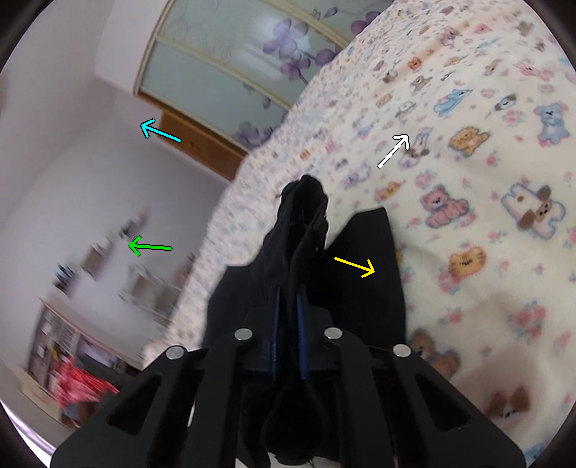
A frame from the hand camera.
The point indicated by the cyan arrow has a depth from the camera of 268.7 centimeters.
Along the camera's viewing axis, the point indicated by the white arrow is 19.0 centimeters out.
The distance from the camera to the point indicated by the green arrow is 211.1 centimeters.
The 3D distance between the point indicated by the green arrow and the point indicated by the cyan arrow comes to 204.1 centimeters.
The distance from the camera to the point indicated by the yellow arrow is 13.9 centimeters.
